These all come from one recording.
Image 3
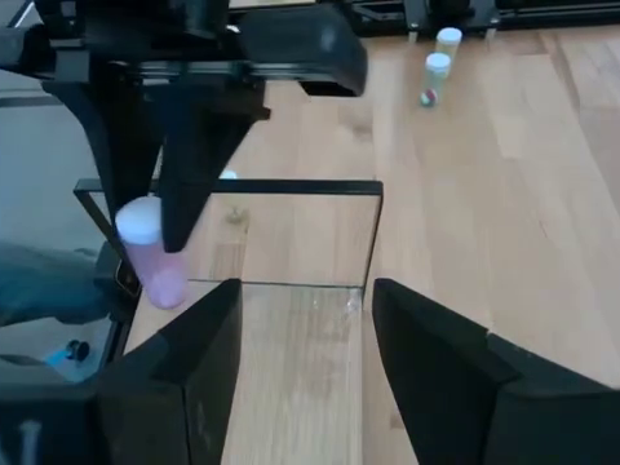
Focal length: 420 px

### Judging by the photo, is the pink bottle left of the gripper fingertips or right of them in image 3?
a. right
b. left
b. left

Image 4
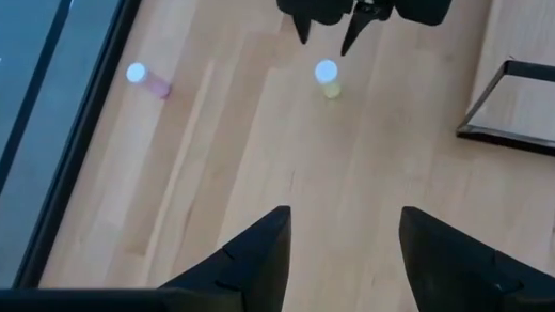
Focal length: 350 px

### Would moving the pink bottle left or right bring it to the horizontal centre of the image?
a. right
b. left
a. right

